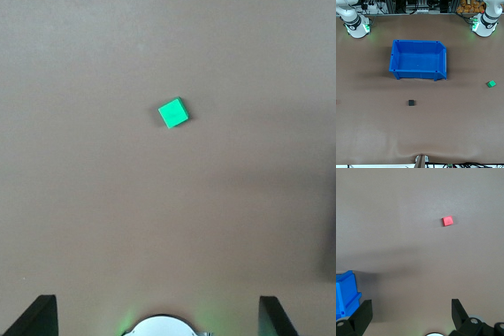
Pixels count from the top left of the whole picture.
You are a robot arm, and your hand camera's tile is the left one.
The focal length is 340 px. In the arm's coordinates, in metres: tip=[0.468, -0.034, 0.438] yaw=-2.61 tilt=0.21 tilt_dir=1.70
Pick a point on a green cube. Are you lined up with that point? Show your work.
Green cube: pixel (172, 112)
Going straight down, the gripper lands at: (194, 156)
Gap right in the image ≈ -0.032 m
Gap up in the image ≈ 0.072 m
Image right, in the arm's axes = (cos(yaw), sin(yaw)) = (cos(-2.61), sin(-2.61)) = (-0.862, -0.507)
Image up, in the arm's axes = (-sin(yaw), cos(yaw)) = (0.507, -0.862)
Move = gap right × image right + gap up × image up = -0.032 × (-0.862, -0.507) + 0.072 × (0.507, -0.862) = (0.064, -0.046) m
Goal = tip + move = (0.468, -0.034) + (0.064, -0.046) = (0.532, -0.080) m
Length of the move = √(0.064² + (-0.046)²) = 0.079 m
Lined up (within 0.02 m)? 0.079 ≥ 0.02, so no
